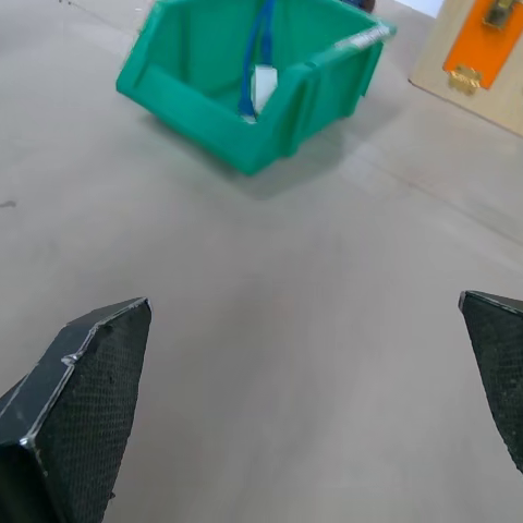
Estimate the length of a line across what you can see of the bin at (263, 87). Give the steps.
Real span ≈ 18.8 cm
Opposite edges: (117, 87), (367, 87)
Span in pixels = 367 - 117 = 250 px
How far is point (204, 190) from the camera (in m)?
0.29
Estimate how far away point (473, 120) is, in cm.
41.4
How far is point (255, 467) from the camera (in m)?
0.17
